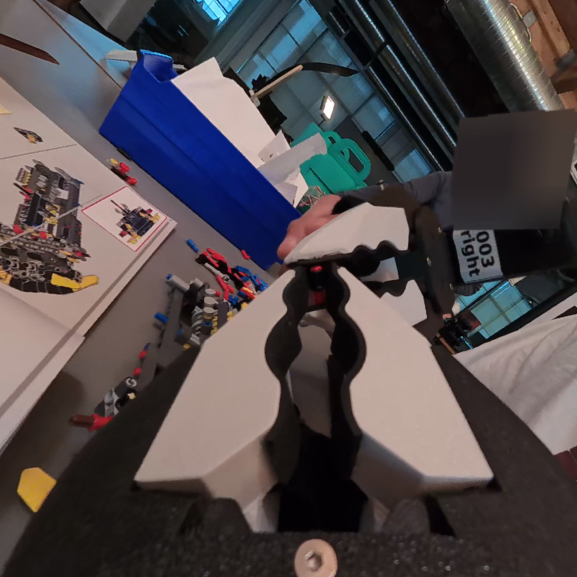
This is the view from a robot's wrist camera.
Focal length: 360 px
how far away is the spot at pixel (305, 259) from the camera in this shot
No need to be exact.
14 cm

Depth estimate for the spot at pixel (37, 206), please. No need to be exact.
27 cm

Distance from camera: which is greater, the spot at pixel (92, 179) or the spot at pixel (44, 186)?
the spot at pixel (92, 179)

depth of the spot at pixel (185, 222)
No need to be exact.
46 cm

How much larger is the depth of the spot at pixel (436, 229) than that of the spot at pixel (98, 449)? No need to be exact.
17 cm

